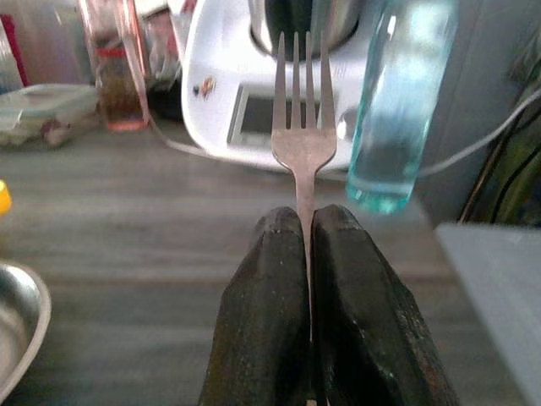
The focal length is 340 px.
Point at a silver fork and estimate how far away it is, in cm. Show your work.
Position in the image: (303, 150)
Edge pixels: (276, 159), (330, 159)
Span in pixels = 330 − 276 = 54 px
Real span ≈ 1.8 cm
Depth = focal length × real span / span in pixels = 340 × 1.8 / 54 = 11.3 cm
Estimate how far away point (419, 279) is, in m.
0.265
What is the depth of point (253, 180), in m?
0.402
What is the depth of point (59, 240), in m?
0.290
